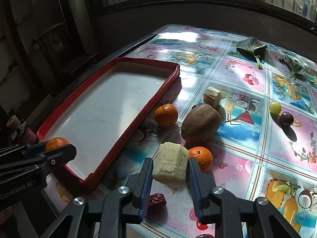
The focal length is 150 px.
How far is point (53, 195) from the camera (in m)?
0.164
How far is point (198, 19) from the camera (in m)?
1.045
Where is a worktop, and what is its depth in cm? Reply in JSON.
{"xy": [293, 140], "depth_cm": 19.1}
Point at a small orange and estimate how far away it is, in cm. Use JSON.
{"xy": [166, 114], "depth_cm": 21.5}
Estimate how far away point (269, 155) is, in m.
0.183
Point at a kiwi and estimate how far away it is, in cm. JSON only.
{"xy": [200, 123], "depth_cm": 19.0}
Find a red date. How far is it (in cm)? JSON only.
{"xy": [157, 202], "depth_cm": 14.8}
